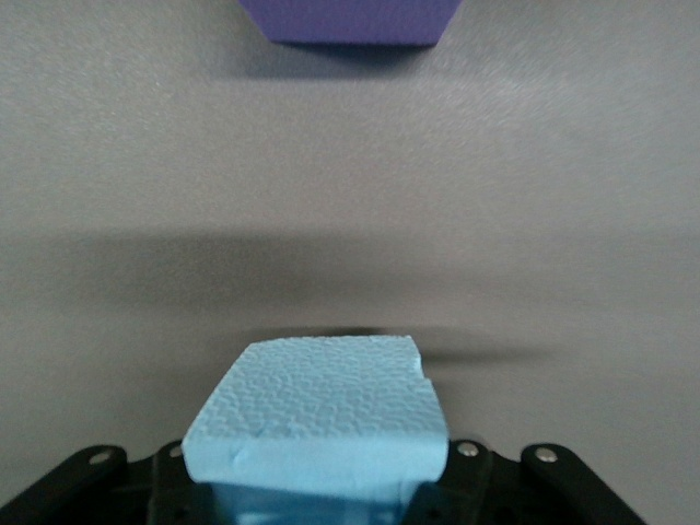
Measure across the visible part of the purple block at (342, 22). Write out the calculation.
Actual span ≈ 6.0 cm
Endpoints: (255, 22), (447, 22)
Span in pixels = 447 - 255 = 192 px
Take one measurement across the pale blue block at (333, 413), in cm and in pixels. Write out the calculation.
Actual span ≈ 6.1 cm
Endpoints: (207, 399), (445, 426)
Span in pixels = sqrt((445 - 207)^2 + (426 - 399)^2) = 240 px
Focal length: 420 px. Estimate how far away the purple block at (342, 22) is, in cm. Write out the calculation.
Distance from the camera = focal length * actual span / span in pixels = 420 * 6.0 / 192 = 13.1 cm
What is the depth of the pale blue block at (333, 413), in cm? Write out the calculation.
Distance from the camera = focal length * actual span / span in pixels = 420 * 6.1 / 240 = 10.7 cm
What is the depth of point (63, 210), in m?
0.164
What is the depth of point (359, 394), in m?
0.110
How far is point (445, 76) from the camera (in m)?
0.151
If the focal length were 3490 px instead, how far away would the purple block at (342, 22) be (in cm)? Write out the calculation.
Distance from the camera = focal length * actual span / span in pixels = 3490 * 6.0 / 192 = 109.1 cm
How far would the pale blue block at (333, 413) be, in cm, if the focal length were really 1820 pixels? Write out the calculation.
Distance from the camera = focal length * actual span / span in pixels = 1820 * 6.1 / 240 = 46.3 cm
